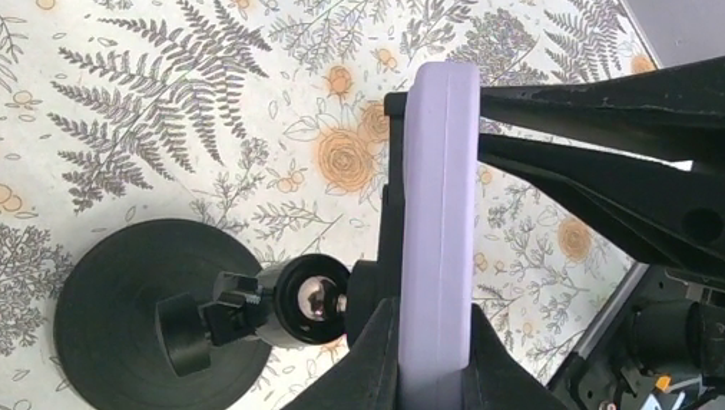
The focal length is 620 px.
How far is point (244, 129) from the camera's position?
0.397 metres

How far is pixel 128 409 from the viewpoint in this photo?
328 millimetres

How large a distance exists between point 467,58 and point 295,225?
0.207 meters

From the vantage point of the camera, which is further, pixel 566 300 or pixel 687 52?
pixel 687 52

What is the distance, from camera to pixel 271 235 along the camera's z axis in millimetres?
391

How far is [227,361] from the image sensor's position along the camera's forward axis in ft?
1.154

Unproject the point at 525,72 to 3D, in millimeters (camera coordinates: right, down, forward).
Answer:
(141, -115, 525)

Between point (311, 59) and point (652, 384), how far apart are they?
396mm

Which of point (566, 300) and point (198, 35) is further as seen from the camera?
point (566, 300)

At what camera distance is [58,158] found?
34.6cm

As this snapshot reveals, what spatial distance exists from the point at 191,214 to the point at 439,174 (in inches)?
11.33

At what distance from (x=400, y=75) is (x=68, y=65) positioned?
0.702 feet

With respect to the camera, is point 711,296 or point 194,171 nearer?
point 711,296

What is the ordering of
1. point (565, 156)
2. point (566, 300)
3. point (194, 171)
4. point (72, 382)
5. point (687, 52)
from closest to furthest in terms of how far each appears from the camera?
1. point (565, 156)
2. point (72, 382)
3. point (194, 171)
4. point (566, 300)
5. point (687, 52)

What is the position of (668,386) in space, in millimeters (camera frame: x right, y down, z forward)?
(284, 169, 533)

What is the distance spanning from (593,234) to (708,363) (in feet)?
0.491

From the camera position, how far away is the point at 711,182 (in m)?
0.130

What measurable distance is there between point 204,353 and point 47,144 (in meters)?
0.153

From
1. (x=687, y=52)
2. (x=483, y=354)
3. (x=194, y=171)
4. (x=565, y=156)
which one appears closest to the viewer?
(x=483, y=354)

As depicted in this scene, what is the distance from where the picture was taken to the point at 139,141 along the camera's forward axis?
1.203 feet

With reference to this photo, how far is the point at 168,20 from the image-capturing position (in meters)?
0.389

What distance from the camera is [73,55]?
360mm

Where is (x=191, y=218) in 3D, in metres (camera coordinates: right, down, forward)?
(-0.097, 0.008, 0.371)
